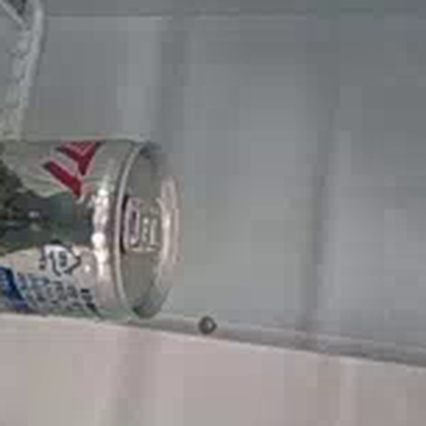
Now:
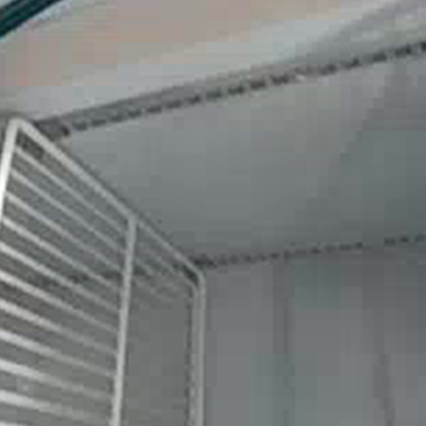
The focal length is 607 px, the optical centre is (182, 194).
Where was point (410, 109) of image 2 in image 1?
out of view
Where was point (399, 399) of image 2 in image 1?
[336, 256]
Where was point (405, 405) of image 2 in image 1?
[344, 266]
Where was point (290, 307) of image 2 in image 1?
[182, 82]
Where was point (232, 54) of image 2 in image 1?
out of view
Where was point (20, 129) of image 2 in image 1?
out of view
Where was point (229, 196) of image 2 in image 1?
out of view
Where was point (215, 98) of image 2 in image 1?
out of view
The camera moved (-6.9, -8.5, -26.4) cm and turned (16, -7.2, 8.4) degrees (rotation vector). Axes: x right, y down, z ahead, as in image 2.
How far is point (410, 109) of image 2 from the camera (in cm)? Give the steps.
In image 1: out of view, so can't triangulate
Depth ≈ 38.9 cm
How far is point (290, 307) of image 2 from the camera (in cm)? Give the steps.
In image 1: (182, 82)
Lens distortion: small
Without the rotation = (182, 82) rotated by (-16, 7.2, -8.4) degrees = (255, 248)
Shift in y = 248 − 307 = -59 px
Pixels from centre = 248 − 194 = 54 px
Depth = (focal length × move down − pixels from centre × move ahead) / shift = (607 × (-8.5) − 54 × (-26.4)) / (-59) = (-5159.5 − (-1425.6)) / (-59) = -3733.9 / (-59) = 63.3 cm
